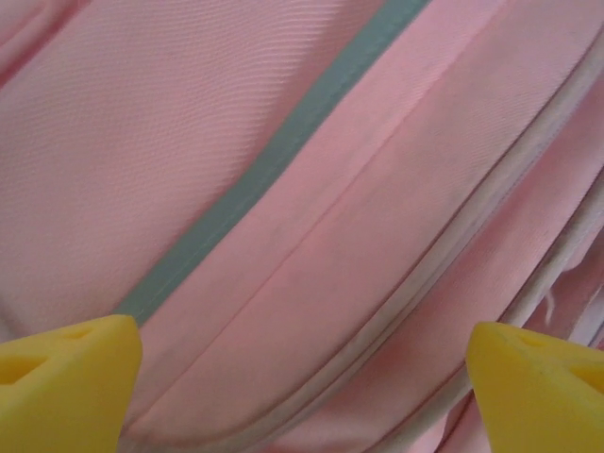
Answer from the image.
Say the depth of pixel 318,42. No need to be exact.
Looking through the camera, pixel 318,42 is about 108 mm away.
need distance the grey-green strip seen at 274,160 to pixel 567,407
No need to be exact.
The direct distance between the grey-green strip seen at 274,160 and pixel 567,407 works out to 85 mm.
depth of the grey-green strip seen at 274,160
No need to be exact.
The camera depth at the grey-green strip seen at 274,160 is 107 mm.
